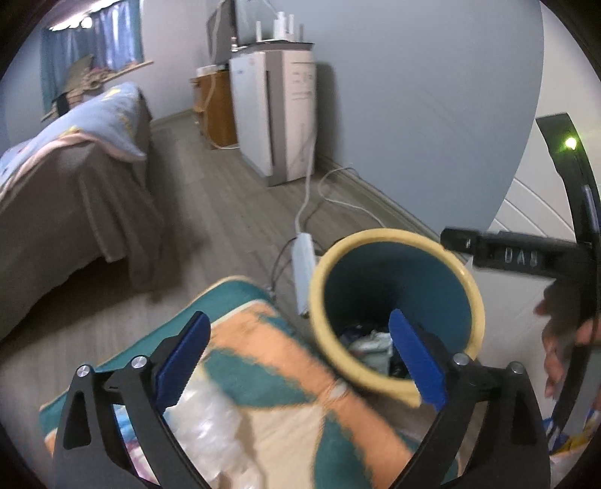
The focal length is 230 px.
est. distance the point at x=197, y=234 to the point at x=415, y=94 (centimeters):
82.5
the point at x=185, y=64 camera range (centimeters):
185.2
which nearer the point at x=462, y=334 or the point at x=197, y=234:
point at x=462, y=334
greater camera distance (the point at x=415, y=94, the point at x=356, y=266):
point at x=415, y=94
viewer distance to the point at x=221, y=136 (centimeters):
128.3
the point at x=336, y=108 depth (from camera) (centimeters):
78.0
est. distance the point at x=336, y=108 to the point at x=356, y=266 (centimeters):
70.8
